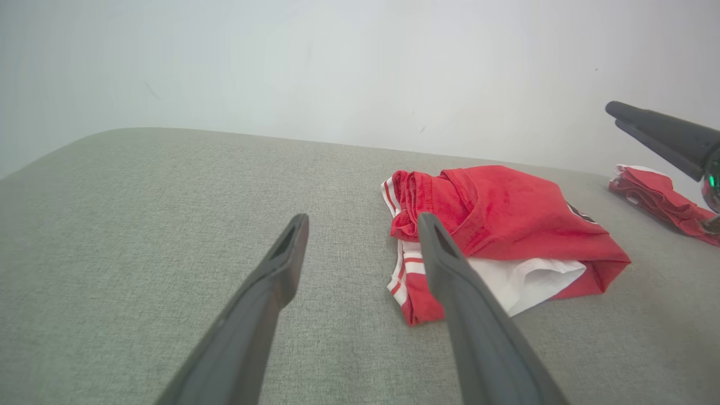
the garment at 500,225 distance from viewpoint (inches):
9
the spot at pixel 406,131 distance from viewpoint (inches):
26
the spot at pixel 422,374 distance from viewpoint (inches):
7
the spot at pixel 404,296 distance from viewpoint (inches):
8
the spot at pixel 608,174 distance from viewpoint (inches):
31
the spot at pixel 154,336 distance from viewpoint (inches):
7
